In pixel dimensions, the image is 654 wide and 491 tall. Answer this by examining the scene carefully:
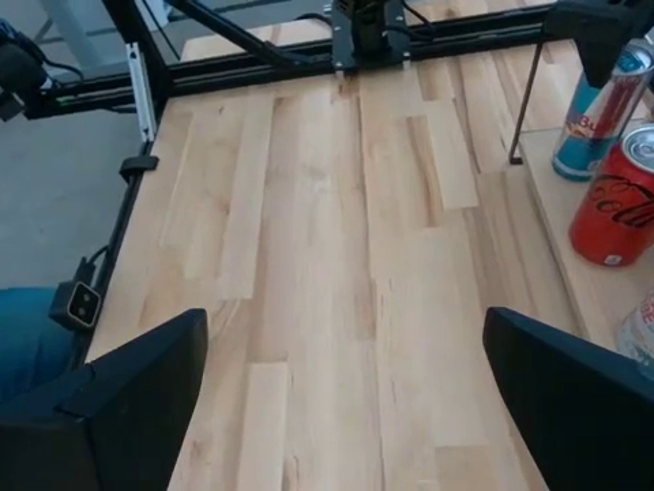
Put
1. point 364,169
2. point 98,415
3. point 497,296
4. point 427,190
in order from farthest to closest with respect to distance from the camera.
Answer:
point 364,169 → point 427,190 → point 497,296 → point 98,415

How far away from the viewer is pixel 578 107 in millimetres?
421

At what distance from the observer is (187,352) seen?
0.293ft

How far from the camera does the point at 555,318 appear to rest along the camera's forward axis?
0.45 metres

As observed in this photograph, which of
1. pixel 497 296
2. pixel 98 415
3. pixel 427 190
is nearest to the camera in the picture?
pixel 98 415

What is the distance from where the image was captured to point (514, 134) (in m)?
0.60

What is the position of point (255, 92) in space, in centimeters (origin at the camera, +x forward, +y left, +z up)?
(74.1, 12.2, 26.0)

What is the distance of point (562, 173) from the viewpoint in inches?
19.09

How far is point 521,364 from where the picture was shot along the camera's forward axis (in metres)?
0.09

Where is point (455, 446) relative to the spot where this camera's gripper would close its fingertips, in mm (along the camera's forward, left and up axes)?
(283, -108, -159)

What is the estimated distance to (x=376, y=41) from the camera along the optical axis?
2.290 ft

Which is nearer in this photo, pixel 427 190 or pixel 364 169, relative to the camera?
pixel 427 190

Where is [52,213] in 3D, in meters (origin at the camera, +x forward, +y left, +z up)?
(1.823, 1.174, 0.137)

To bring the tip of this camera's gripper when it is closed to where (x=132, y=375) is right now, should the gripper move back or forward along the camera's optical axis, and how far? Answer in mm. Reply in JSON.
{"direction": "back", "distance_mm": 41}

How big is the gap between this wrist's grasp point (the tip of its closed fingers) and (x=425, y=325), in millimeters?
370

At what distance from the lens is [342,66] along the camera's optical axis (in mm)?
705

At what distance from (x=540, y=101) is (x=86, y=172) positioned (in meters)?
1.92

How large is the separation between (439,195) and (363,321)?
0.19 meters

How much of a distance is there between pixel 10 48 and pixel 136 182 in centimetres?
31.3

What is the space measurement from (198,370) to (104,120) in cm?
241.1

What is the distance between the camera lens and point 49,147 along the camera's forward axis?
6.881ft

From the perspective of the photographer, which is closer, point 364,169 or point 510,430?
point 510,430

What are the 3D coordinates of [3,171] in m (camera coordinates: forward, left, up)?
(2.050, 1.567, 0.360)

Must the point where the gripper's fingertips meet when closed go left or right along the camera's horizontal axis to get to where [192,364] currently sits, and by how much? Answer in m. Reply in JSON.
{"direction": "left", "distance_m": 0.035}

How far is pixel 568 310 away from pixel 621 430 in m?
0.43

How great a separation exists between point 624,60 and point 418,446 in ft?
1.24

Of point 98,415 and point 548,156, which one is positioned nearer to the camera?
point 98,415
